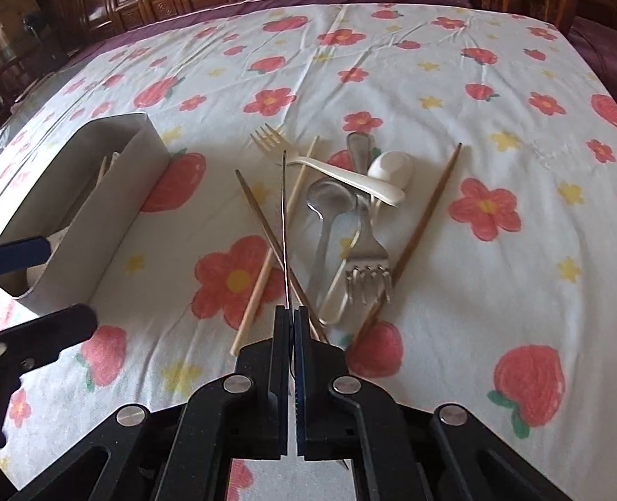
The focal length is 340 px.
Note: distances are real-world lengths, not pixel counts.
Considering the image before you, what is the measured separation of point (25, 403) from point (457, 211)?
0.37 meters

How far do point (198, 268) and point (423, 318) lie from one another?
6.05 inches

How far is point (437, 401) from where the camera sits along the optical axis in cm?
15.9

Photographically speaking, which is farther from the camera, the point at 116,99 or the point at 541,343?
the point at 116,99

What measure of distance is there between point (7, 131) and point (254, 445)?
3.272ft

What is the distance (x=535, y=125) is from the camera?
256 millimetres

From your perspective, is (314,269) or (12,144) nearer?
(314,269)

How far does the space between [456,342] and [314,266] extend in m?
0.10

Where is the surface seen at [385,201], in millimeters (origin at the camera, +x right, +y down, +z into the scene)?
(55, -34, 235)

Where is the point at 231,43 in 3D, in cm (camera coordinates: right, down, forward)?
(-12.3, -33.8, 46.9)

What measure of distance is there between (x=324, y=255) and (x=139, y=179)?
180 mm

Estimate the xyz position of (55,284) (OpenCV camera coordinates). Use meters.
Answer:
(-0.183, 0.027, 0.196)

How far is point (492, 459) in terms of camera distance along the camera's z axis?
5.3cm

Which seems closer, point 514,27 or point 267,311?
point 267,311

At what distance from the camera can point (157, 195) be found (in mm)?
286

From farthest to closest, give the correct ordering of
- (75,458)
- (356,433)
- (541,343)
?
(541,343) > (356,433) > (75,458)

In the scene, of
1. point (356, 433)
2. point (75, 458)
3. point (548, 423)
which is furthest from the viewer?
point (548, 423)

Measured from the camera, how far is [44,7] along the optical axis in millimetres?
1125

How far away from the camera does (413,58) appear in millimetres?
347

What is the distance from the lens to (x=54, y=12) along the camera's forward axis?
1.18m

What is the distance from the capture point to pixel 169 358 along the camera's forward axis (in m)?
0.20

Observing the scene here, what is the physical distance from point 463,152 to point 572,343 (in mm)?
170

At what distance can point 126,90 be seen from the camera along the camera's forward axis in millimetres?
456
